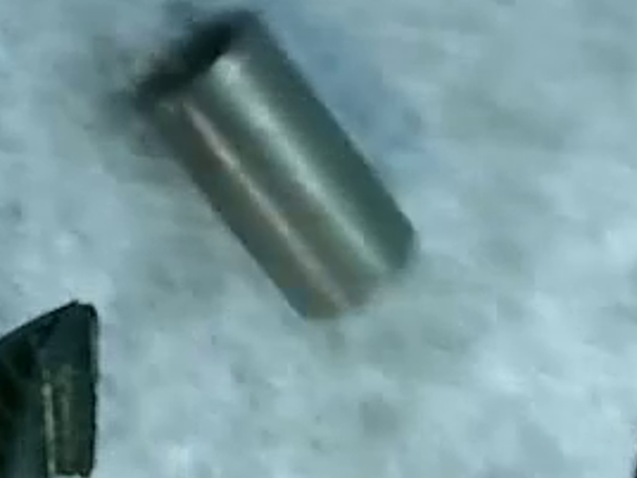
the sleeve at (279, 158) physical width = 1.8 centimeters.
